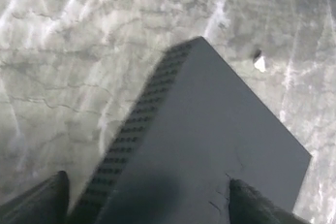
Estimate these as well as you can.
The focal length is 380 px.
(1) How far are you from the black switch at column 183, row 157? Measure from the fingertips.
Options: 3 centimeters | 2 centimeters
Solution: 2 centimeters
